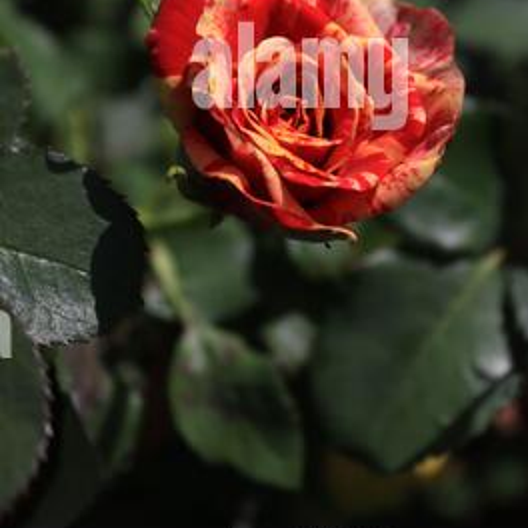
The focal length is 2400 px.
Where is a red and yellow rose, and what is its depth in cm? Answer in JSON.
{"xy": [301, 139], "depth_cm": 52.9}
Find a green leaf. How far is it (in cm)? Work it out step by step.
Pixel: (409, 357)
Endpoints: (339, 445), (493, 255)
Span in the image = sqrt((493 - 339)**2 + (445 - 255)**2) = 245 px
Real span ~ 6.6 cm
Depth = focal length * real span / span in the image = 2400 * 6.6 / 245 = 64.7 cm
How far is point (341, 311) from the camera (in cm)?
65.9
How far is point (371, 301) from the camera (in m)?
0.658
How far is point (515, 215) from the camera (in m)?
0.686
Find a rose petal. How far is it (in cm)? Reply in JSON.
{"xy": [413, 29], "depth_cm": 55.3}
